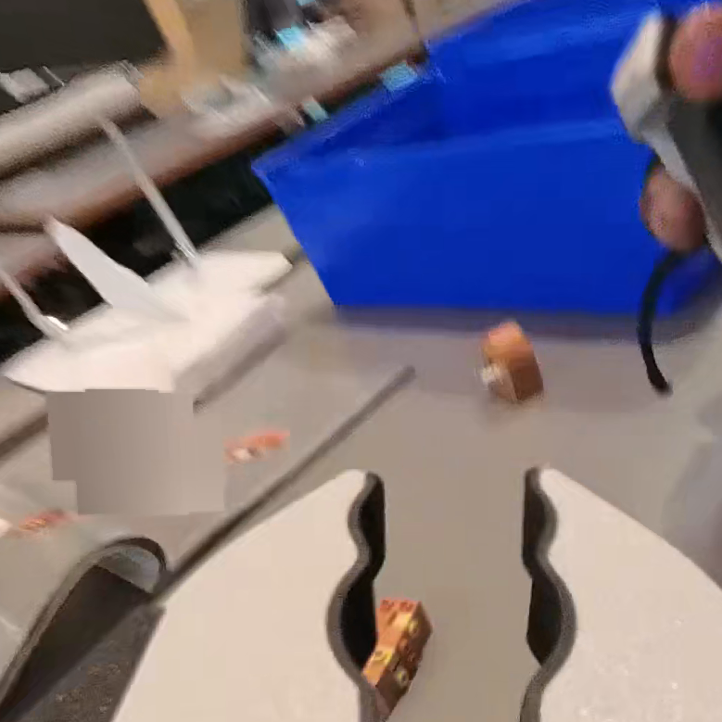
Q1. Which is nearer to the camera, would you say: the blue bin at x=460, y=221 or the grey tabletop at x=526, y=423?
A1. the grey tabletop

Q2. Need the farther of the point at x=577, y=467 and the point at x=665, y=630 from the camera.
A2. the point at x=577, y=467

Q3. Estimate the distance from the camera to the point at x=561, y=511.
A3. 10.8 cm

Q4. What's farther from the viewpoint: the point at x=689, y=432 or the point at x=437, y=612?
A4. the point at x=689, y=432

